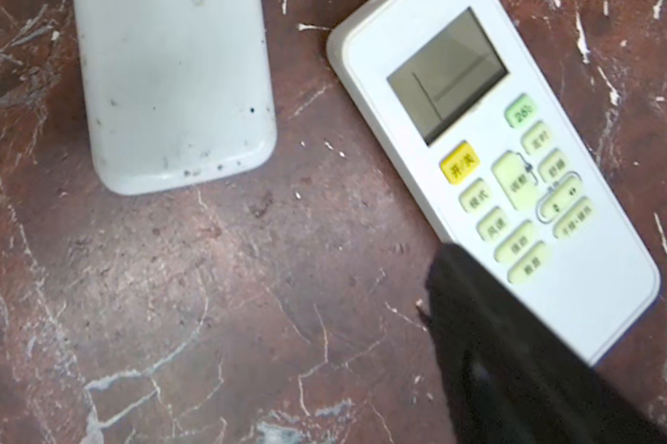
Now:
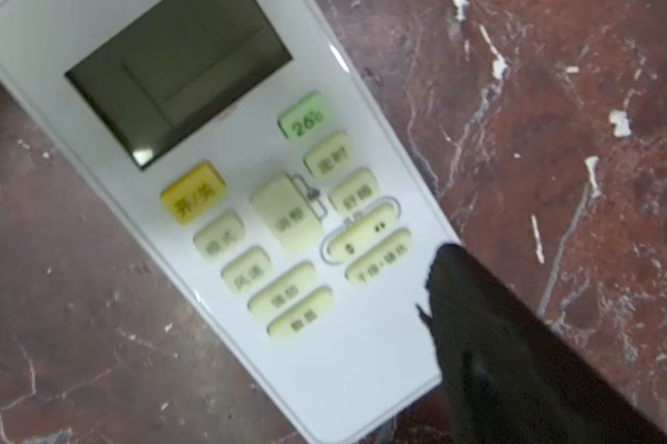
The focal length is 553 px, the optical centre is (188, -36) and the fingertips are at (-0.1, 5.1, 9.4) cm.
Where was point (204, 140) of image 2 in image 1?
[463, 126]
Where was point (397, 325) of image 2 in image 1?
[596, 269]
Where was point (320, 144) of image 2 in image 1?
[531, 130]
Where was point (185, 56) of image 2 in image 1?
[448, 71]
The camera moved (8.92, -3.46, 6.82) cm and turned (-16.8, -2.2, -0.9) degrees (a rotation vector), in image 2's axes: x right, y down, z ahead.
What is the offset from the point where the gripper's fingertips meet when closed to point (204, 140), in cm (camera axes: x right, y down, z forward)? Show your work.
In image 1: (463, 126)
Lens distortion: small
Corrected for the turn = (463, 126) rotated by (16.8, 2.2, 0.9) degrees = (477, -35)
Parallax in x = 477 − 204 = 273 px
Pixels from centre = 477 − 188 = 289 px
Depth = (focal length × move right − pixels from centre × move ahead) ÷ parallax = (553 × 8.92 − 289 × 6.82) ÷ 273 = (4932.76 − 1970.98) ÷ 273 = 2961.78 ÷ 273 = 10.8 cm
Right of the camera ≈ 0.3 cm
Down from the camera ≈ 3.2 cm
From the fingertips = (right, down, depth) − fingertips = (0.3, 3.2, 10.8) − (-0.1, 5.1, 9.4) = (0.4, -1.9, 1.4) cm
Between the fingers? no
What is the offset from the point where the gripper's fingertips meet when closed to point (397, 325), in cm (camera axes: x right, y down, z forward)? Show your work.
In image 1: (596, 269)
Lens distortion: small
Corrected for the turn = (596, 269) rotated by (16.8, 2.2, 0.9) degrees = (580, 93)
Parallax in y = 93 − 325 = -232 px
Pixels from centre = 93 − (-36) = 129 px
Depth = (focal length × move down − pixels from centre × move ahead) ÷ parallax = (553 × (-3.46) − 129 × 6.82) ÷ (-232) = (-1913.38 − 879.78) ÷ (-232) = -2793.16 ÷ (-232) = 12.0 cm
Right of the camera ≈ 4.6 cm
Down from the camera ≈ 7.3 cm
From the fingertips = (right, down, depth) − fingertips = (4.6, 7.3, 12.0) − (-0.1, 5.1, 9.4) = (4.7, 2.2, 2.6) cm
Between the fingers? no
